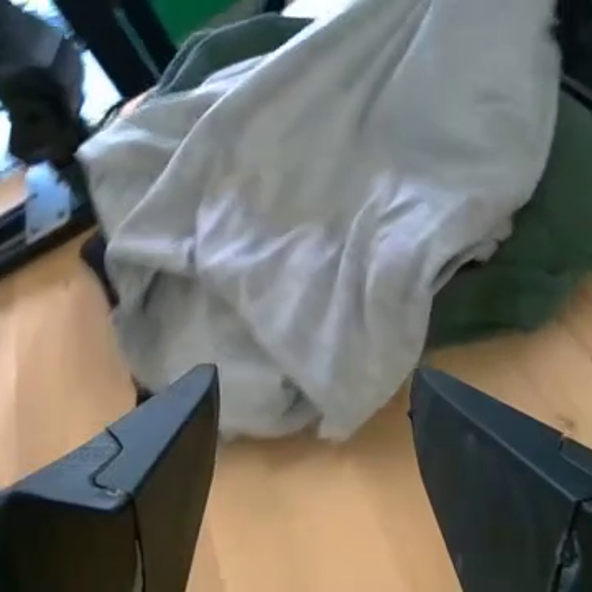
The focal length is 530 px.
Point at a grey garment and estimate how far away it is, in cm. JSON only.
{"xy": [331, 214], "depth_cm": 29.5}
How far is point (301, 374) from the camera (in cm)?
26.2
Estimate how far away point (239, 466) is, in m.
0.33
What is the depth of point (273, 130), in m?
0.33
